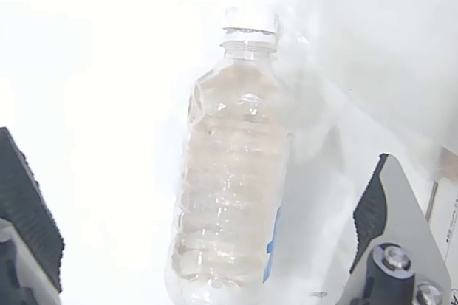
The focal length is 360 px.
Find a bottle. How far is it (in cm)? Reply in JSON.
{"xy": [238, 108], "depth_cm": 17.9}
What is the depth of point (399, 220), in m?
0.10
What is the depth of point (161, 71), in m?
0.24
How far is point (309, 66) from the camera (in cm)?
22.9
